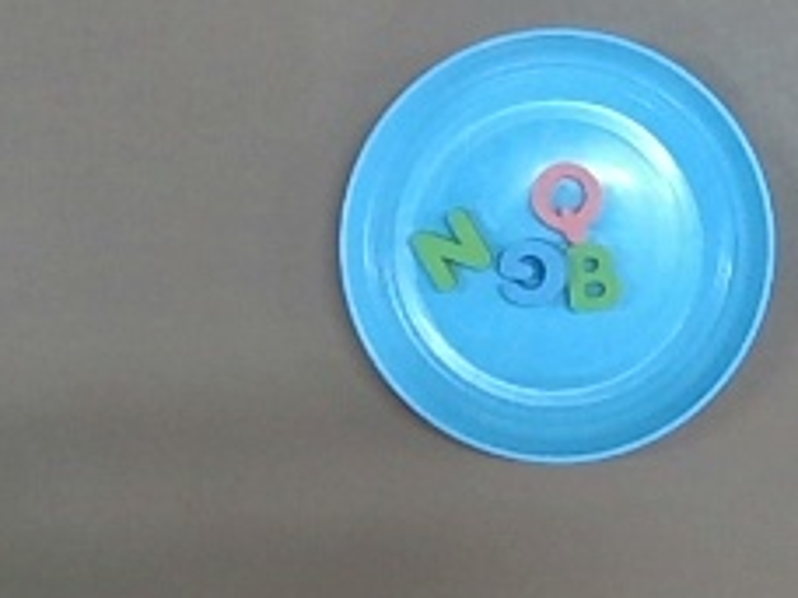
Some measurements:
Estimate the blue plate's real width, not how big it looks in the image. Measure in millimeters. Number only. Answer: 199
